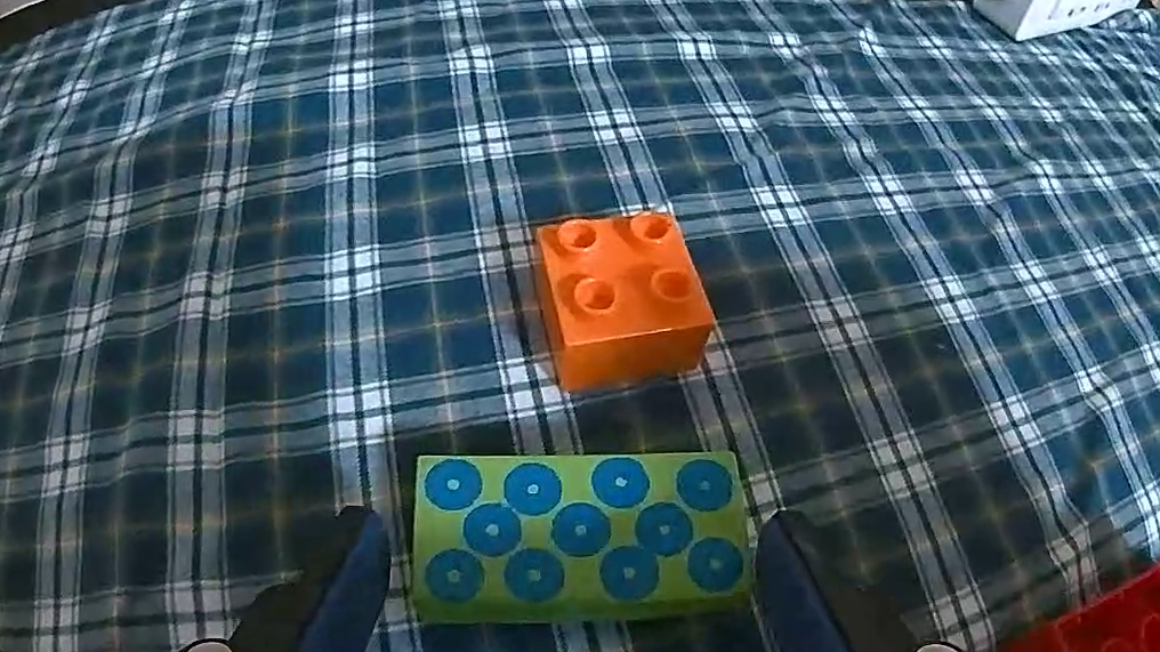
Find the distance between the green box located at (512, 537) and the camera. Give it in cm. Roughly is fine. Format: JSON -> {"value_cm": 12}
how far apart the green box located at (512, 537) and the orange block located at (626, 305)
Give it in cm. Roughly is fine. Format: JSON -> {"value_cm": 5}
how wide the orange block is in cm? Roughly is fine. Format: JSON -> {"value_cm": 3}
